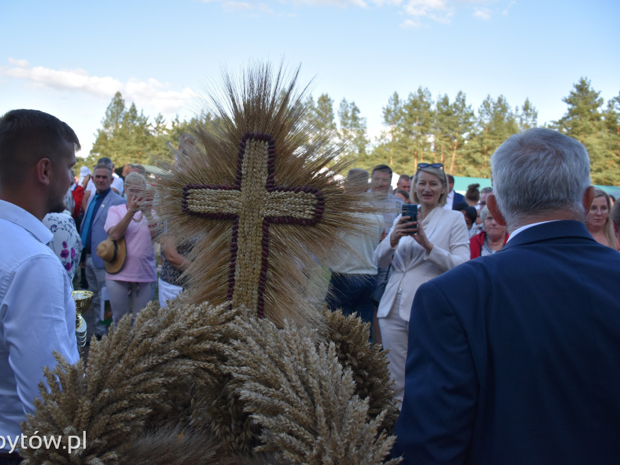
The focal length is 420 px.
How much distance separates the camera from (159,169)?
58.1 inches

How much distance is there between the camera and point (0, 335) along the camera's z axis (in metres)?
1.20

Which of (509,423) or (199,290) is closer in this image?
(509,423)

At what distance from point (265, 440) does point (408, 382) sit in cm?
41

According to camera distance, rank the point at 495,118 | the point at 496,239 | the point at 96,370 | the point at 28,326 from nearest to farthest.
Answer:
the point at 96,370
the point at 28,326
the point at 496,239
the point at 495,118

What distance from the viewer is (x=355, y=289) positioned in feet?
11.6

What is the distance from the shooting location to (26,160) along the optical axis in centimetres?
136

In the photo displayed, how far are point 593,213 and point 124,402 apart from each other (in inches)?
150

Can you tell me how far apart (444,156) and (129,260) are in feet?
114

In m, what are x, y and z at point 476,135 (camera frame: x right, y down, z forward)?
(15.26, -8.86, 39.19)

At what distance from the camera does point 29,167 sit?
1.37m

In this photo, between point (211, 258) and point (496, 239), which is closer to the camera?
point (211, 258)

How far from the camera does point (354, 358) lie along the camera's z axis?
4.23ft

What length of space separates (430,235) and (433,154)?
3205cm

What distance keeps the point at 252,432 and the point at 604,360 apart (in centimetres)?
92

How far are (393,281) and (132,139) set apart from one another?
2914cm

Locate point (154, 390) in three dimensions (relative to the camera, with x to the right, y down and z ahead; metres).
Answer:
(-0.38, 0.39, 1.03)

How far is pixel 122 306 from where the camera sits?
13.8 ft

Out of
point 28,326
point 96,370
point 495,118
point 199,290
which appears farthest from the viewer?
point 495,118

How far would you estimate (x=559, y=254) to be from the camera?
45.5 inches

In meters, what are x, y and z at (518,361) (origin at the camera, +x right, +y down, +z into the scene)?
(0.52, 0.32, 1.07)

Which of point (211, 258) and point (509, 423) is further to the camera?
point (211, 258)

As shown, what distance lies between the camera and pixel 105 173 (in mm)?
4941
